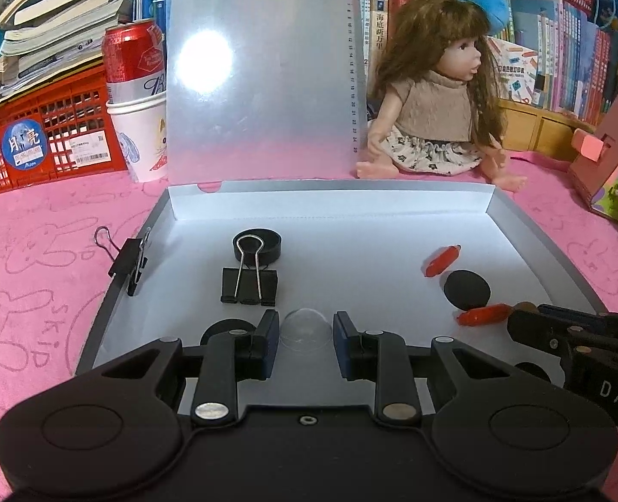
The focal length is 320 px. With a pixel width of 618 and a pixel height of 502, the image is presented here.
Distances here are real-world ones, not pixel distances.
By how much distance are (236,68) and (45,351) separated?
32.8cm

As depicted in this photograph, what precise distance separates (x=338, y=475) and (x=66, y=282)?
250 millimetres

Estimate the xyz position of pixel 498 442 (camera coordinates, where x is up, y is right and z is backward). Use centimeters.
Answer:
(-3.7, 3.6, -4.5)

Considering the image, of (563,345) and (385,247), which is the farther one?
(385,247)

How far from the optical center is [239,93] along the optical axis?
31.9 centimetres

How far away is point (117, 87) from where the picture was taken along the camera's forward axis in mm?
251

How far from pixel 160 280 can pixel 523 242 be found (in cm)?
28.7

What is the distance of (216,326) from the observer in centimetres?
16.6

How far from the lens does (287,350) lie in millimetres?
168

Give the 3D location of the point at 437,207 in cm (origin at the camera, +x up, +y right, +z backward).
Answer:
(3.9, 11.7, -27.3)

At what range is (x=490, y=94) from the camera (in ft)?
1.05

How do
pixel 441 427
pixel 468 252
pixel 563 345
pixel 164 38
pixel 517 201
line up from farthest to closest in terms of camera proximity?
pixel 517 201 → pixel 164 38 → pixel 468 252 → pixel 563 345 → pixel 441 427

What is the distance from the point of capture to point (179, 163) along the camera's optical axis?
31.0 centimetres

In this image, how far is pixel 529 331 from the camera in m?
0.14

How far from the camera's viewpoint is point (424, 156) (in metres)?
0.37

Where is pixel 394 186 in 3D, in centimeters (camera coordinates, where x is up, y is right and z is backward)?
(5.5, 7.3, -26.5)

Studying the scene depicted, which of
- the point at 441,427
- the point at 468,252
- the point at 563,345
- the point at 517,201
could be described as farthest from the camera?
the point at 517,201

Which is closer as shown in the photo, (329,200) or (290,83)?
(329,200)

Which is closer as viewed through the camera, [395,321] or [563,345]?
[563,345]

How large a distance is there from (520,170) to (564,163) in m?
0.13

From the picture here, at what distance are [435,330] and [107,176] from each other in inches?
16.00

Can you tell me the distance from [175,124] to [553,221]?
0.44 meters

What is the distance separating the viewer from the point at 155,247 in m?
0.21
